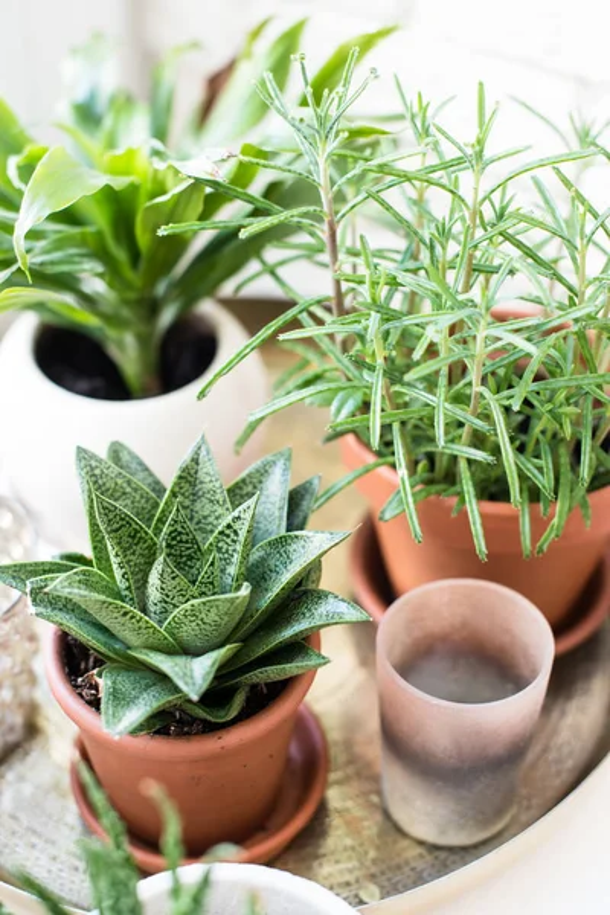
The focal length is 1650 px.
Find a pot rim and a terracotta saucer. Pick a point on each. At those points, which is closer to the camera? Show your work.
Pot rim: at (162, 740), depth ≈ 58.9 cm
Terracotta saucer: at (281, 816), depth ≈ 66.8 cm
Compare the depths: 58.9 < 66.8
Answer: pot rim
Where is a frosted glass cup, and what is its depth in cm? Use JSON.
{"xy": [459, 706], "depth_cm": 61.2}
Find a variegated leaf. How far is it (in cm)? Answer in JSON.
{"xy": [296, 624], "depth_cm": 59.0}
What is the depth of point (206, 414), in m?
0.724
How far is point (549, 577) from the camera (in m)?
0.692
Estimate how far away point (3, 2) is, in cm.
85.2
